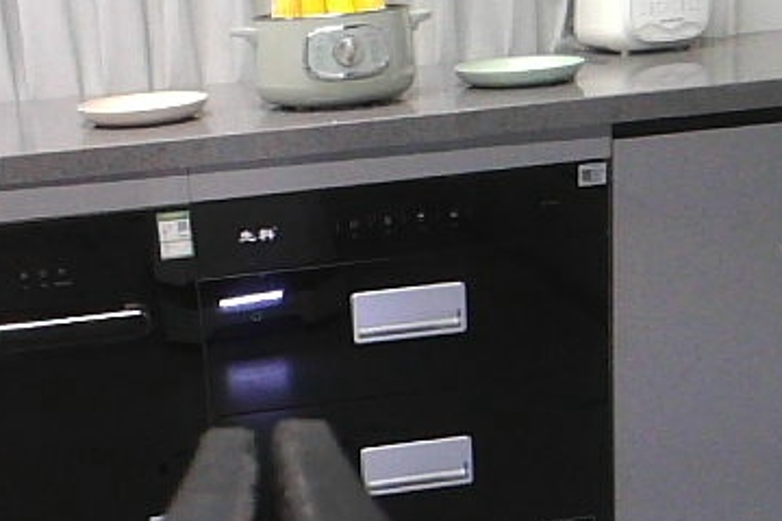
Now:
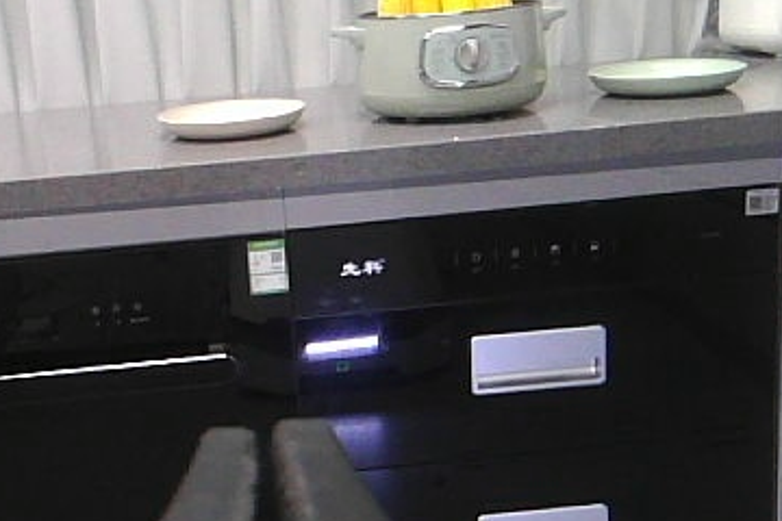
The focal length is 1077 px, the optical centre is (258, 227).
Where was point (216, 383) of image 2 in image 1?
[133, 335]
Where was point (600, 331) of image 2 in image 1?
[461, 286]
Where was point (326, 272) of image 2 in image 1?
[226, 239]
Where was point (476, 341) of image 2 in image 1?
[356, 297]
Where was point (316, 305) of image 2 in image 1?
[217, 267]
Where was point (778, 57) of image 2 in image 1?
[623, 54]
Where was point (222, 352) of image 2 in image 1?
[137, 309]
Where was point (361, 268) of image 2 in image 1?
[256, 235]
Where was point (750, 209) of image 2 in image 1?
[582, 181]
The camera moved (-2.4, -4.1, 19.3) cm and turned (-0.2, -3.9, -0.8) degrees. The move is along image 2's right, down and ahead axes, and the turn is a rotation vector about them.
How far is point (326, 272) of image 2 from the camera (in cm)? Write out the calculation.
Match in image 1: (226, 239)
Lens distortion: small
With the camera's turn undone = (226, 239) rotated by (0.2, 3.9, 0.8) degrees = (299, 235)
Parallax in y = 235 - 272 = -37 px
Pixels from centre = 235 - 227 = 8 px
Depth = (focal length * move down - pixels from centre * move ahead) / parallax = (1077 * (-4.1) - 8 * 19.3) / (-37) = (-4415.7 - 154.4) / (-37) = -4570.1 / (-37) = 123.5 cm
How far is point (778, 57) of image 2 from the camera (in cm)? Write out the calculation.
Match in image 1: (623, 54)
Lens distortion: small
With the camera's turn undone = (623, 54) rotated by (0.2, 3.9, 0.8) degrees = (710, 51)
Parallax in x = 710 - 778 = -68 px
Pixels from centre = 710 - 258 = 452 px
Depth = (focal length * move right - pixels from centre * move ahead) / parallax = (1077 * (-2.4) - 452 * 19.3) / (-68) = (-2584.8 - 8723.6) / (-68) = -11308.4 / (-68) = 166.3 cm
